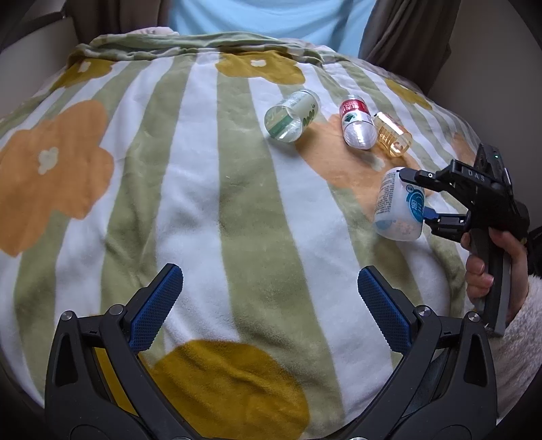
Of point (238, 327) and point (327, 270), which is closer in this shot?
point (238, 327)

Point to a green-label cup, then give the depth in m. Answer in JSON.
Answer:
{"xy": [291, 114], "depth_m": 0.276}

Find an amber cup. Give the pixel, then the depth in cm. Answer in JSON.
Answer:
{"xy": [393, 135], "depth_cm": 32.0}

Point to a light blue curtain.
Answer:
[271, 17]

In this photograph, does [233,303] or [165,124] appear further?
[165,124]

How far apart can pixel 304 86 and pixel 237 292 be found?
485 mm

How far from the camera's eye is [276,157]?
287 mm

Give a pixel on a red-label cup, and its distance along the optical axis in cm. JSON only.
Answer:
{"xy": [357, 125], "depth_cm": 31.6}

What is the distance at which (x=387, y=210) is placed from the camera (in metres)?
0.204

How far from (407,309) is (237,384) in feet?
0.478

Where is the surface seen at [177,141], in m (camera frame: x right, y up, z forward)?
(-0.137, 0.097, 0.273)

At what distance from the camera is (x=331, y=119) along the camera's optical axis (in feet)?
1.275

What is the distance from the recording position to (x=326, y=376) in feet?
0.451

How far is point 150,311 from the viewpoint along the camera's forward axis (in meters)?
0.071

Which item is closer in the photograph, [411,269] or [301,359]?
[301,359]

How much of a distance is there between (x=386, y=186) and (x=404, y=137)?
18.5 centimetres

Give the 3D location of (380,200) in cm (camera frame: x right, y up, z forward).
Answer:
(12.7, 0.9, 22.0)

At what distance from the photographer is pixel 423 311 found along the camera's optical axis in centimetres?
6.1

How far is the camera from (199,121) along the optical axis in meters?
0.308

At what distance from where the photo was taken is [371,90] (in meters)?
0.512

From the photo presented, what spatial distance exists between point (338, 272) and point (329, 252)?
0.025 meters
